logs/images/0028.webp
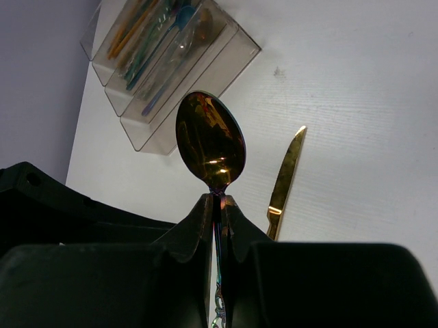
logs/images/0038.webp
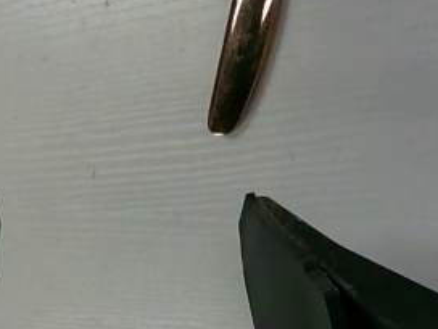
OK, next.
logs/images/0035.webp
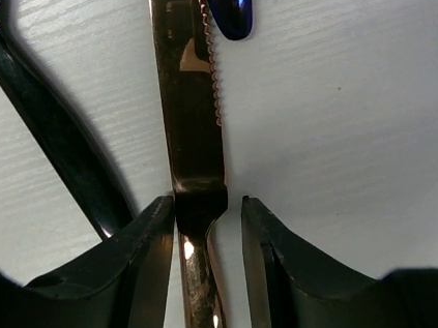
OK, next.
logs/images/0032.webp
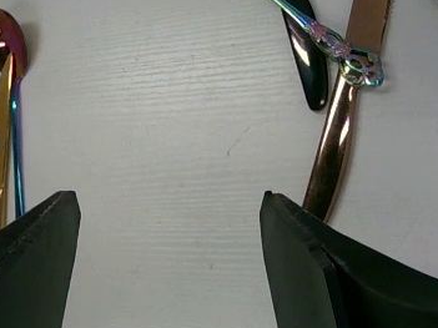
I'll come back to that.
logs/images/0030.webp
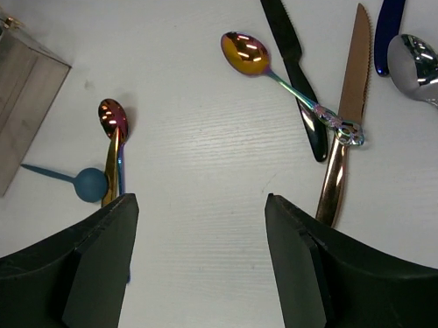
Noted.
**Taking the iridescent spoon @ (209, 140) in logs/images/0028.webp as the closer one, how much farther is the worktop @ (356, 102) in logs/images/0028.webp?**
~15.5 cm

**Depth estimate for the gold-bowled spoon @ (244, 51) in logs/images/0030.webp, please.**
~32.4 cm

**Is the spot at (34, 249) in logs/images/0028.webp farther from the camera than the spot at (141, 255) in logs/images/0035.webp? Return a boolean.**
false

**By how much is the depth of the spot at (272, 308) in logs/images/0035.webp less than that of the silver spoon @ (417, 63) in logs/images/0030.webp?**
18.4 cm

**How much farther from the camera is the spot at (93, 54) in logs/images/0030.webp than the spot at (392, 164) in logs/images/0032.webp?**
17.2 cm

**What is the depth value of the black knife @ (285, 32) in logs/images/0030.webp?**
~32.2 cm

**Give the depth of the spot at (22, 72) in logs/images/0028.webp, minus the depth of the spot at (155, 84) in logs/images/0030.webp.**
17.0 cm

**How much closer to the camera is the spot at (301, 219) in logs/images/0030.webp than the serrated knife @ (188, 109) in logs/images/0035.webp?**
2.5 cm

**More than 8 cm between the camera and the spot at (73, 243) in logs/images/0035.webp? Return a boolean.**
true

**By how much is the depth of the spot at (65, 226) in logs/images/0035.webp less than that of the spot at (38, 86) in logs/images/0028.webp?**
43.3 cm

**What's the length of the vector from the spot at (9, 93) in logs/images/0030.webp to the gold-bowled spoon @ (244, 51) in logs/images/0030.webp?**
~39.1 cm

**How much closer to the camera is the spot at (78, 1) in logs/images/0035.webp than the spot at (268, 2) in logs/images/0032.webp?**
16.4 cm

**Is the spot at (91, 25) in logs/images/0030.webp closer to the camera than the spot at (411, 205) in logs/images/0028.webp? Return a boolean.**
false

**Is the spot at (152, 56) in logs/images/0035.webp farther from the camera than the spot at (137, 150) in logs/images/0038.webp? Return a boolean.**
false

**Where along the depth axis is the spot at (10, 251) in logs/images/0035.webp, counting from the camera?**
~15.5 cm

